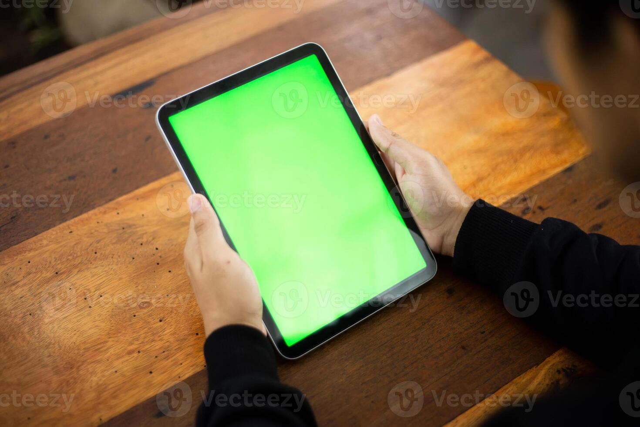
What is the distance between the point at (x=446, y=34) and the tablet seen at (x=299, y=194), measured point to point?
28.1 centimetres
What's the depth to the tablet?
51.9 centimetres
Next, the distance between the point at (x=388, y=230) and the point at (x=234, y=42).
27.0 centimetres
Give the depth of the point at (x=234, y=42) relative to the camera.
63.8 centimetres
Range to the point at (x=388, y=230)?
53.3 centimetres
How far is the point at (x=172, y=68) from me, looking through this camera?
62.0 centimetres
Give me the depth of the point at (x=446, y=34).
66.4 centimetres
